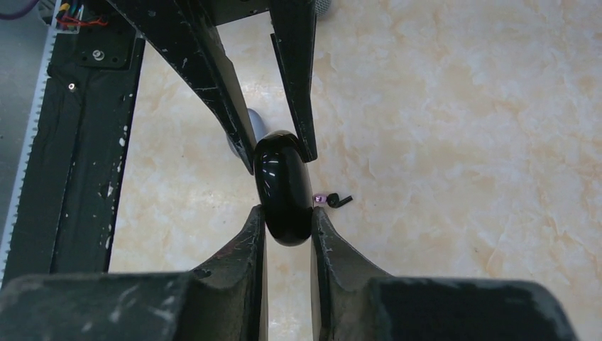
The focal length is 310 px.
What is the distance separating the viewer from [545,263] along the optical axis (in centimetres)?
36.0

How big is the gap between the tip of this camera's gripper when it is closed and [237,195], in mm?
240

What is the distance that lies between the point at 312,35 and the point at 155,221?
13.29 inches

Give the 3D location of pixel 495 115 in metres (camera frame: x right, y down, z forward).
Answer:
(0.250, -0.073, 0.390)

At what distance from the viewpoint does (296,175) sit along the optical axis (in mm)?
134

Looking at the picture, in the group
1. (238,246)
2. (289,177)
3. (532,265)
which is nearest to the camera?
(238,246)

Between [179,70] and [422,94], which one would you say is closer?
[179,70]

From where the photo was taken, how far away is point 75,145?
38.6 centimetres

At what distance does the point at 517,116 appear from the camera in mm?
389

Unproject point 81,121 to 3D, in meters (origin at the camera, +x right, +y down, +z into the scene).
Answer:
(-0.282, -0.065, 0.391)

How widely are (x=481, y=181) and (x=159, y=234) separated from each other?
1.312ft

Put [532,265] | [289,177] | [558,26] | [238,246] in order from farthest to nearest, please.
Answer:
[558,26] > [532,265] > [289,177] > [238,246]

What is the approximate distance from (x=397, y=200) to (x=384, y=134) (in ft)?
0.28

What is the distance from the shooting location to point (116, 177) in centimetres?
38.1

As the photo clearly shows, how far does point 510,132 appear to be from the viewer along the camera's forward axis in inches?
15.21

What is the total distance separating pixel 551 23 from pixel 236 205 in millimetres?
485

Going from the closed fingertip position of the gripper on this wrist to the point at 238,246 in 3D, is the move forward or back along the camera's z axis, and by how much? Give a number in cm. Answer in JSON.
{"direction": "back", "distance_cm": 5.3}

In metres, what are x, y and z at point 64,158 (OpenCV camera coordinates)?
(-0.298, -0.017, 0.381)

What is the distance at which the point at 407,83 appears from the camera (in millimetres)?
399

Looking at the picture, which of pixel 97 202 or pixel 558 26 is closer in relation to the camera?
pixel 97 202

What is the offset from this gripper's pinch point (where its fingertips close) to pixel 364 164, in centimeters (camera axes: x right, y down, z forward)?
(8.2, -3.1, 23.3)

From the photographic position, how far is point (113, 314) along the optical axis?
3.1 centimetres

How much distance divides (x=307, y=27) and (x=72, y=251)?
407 mm

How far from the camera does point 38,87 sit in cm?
39.8

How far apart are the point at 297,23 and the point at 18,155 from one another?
451 mm

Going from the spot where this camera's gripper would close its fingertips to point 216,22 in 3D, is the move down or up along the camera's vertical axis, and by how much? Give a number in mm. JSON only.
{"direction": "up", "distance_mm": 95}

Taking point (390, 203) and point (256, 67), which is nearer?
point (390, 203)
